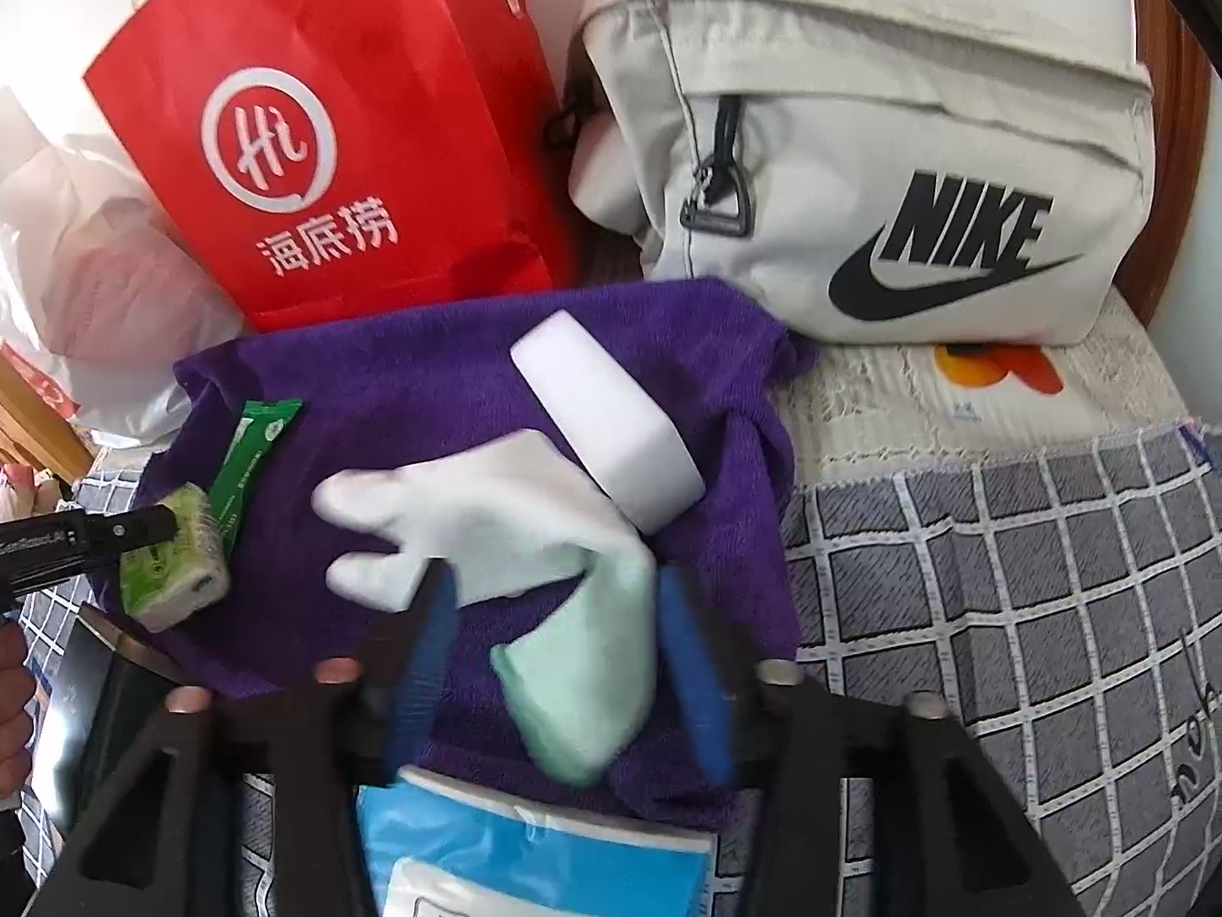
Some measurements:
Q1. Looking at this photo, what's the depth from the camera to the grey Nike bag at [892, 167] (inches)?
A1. Approximately 6.1 in

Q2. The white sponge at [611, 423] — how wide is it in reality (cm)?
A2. Approximately 2.9 cm

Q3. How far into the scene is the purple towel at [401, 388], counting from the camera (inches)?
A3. Approximately 11.0 in

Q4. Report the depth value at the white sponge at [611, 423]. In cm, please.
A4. Approximately 16.1 cm

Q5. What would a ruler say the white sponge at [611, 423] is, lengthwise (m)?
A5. Approximately 0.090 m

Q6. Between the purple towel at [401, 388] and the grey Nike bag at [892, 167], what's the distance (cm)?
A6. Approximately 26.6 cm

